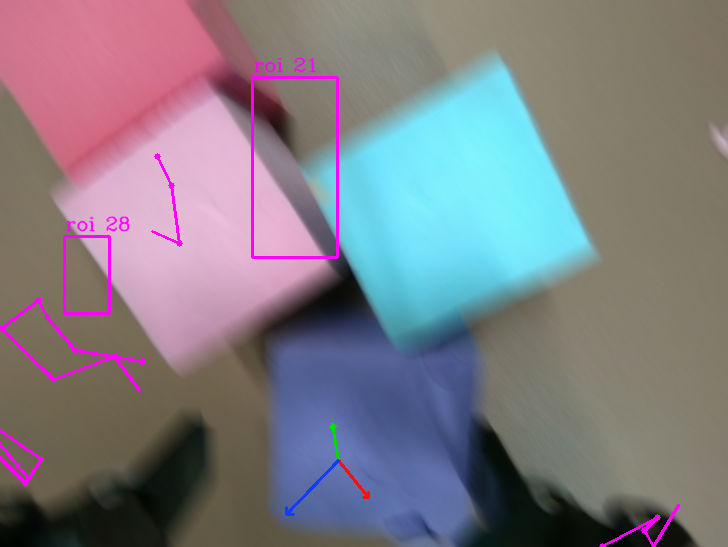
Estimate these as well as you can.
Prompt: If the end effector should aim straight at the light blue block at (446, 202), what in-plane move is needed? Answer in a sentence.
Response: Move 3.2 cm to the right and 8.7 cm up to align with the light blue block at (446, 202).

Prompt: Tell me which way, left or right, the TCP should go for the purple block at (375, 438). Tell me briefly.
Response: Right.

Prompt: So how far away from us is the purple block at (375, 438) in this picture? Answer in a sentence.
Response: It's roughly 13.4 cm from the lens.

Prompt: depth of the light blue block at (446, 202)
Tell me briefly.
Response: About 12.2 cm.

